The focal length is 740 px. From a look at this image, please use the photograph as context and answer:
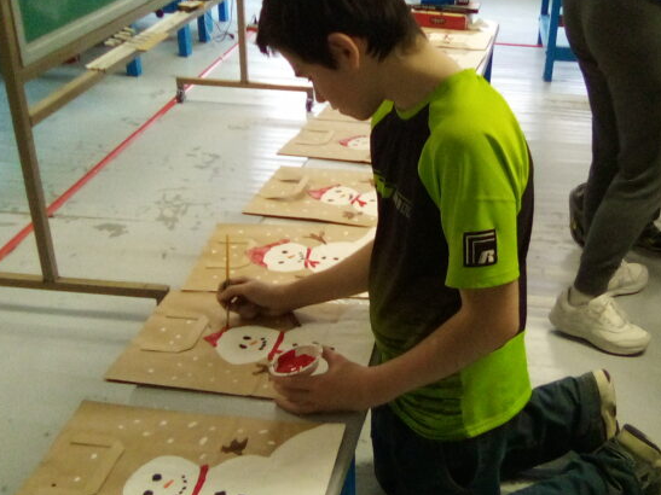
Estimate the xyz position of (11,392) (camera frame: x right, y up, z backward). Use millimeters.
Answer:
(-625, -287, -1543)

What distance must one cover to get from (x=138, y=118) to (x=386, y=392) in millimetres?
2241

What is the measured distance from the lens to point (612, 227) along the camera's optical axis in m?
1.55

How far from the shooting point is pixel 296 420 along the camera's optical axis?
990mm

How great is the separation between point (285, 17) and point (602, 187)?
1187mm

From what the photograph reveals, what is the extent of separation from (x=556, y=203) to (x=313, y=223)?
41.6 inches

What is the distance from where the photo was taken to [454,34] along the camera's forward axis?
256 centimetres

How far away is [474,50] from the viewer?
2366 mm

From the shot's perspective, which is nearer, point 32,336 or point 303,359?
point 303,359

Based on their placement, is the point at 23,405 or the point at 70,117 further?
the point at 70,117

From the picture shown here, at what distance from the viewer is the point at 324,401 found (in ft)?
3.18

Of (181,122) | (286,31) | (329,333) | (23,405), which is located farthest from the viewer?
(181,122)

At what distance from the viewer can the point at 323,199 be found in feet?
5.26

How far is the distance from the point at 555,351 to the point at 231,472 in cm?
96

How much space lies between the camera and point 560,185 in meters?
2.37

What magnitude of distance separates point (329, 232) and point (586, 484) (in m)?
0.66

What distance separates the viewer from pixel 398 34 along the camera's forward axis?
2.69ft

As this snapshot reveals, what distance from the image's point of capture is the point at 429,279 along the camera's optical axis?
94 centimetres

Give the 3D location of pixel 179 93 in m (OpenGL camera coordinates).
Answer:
(-0.60, 0.62, -3.06)

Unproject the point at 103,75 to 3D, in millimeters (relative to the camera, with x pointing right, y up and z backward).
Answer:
(-526, 402, -1796)

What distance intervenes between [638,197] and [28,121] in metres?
1.25

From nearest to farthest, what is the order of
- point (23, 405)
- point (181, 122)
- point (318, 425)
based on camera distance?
point (318, 425) < point (23, 405) < point (181, 122)

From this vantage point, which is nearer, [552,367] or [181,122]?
[552,367]
